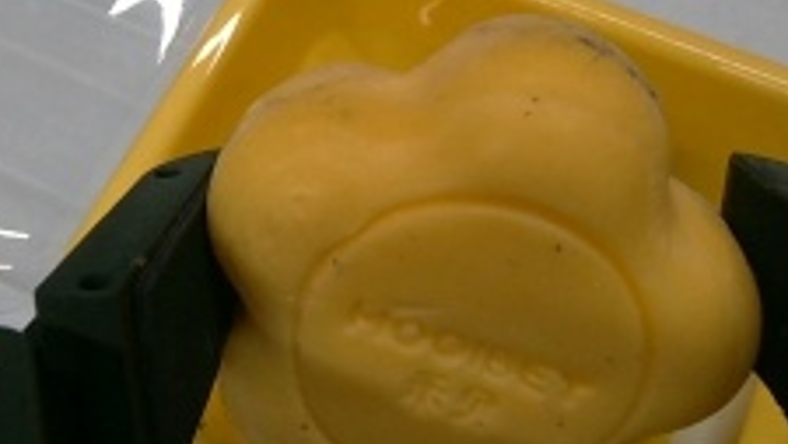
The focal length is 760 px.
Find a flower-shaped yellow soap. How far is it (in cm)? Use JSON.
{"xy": [492, 281], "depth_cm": 7.1}
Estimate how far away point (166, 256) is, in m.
0.072
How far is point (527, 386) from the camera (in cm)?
7.5
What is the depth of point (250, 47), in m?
0.126
